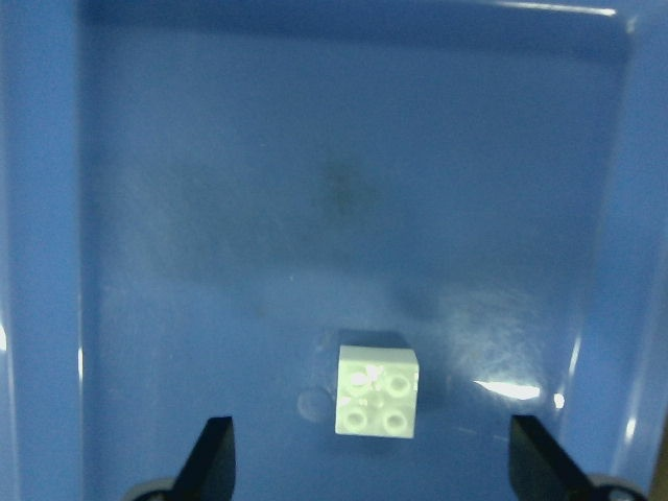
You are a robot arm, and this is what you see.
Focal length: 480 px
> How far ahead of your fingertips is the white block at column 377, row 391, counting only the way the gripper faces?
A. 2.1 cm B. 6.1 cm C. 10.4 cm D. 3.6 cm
B
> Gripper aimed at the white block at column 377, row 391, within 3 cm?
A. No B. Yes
B
